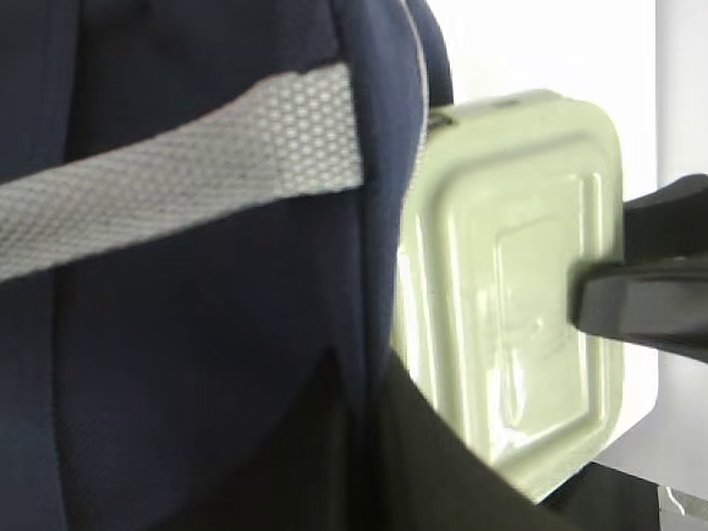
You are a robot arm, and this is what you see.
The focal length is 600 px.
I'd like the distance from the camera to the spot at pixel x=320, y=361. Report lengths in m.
Looking through the camera, the spot at pixel x=320, y=361 is about 0.109 m away.
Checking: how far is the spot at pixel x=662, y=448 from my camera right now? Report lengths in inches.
The distance between the lens and the spot at pixel x=662, y=448 is 32.8 in.
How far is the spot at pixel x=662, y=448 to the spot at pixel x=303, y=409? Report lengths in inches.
The spot at pixel x=662, y=448 and the spot at pixel x=303, y=409 sit about 34.9 in from each other.
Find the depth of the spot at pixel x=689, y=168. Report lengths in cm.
Measured from the camera, the spot at pixel x=689, y=168 is 74.0 cm away.
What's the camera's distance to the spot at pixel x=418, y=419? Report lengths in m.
The z-distance from the camera to the spot at pixel x=418, y=419 is 0.089 m.
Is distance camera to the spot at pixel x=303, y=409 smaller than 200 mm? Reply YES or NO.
YES
